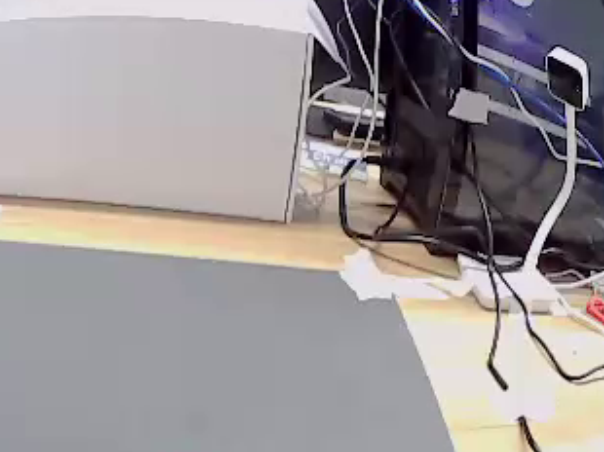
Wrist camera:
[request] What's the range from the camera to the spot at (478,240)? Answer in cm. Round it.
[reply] 52 cm
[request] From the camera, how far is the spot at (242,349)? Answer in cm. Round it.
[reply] 34 cm
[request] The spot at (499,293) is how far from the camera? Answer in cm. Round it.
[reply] 45 cm
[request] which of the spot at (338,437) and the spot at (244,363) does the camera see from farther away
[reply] The spot at (244,363)
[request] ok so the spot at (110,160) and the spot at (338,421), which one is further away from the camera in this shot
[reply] The spot at (110,160)
